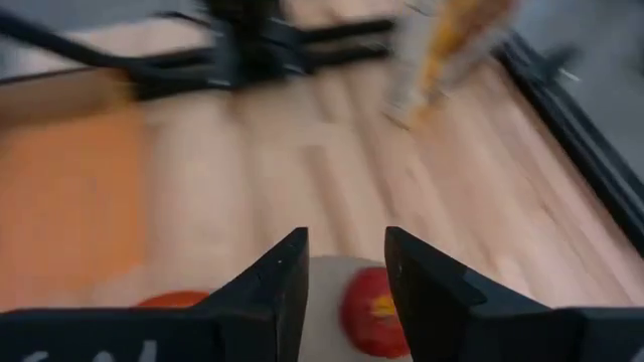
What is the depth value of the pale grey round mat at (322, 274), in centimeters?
34 cm.

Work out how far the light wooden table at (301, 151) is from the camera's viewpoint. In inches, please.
17 in.

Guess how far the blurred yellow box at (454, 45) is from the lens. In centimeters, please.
37 cm.

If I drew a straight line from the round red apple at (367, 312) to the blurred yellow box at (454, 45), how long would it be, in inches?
12 in.

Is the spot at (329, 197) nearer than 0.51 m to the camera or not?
Yes.

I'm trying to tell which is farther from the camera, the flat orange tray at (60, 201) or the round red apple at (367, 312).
The flat orange tray.

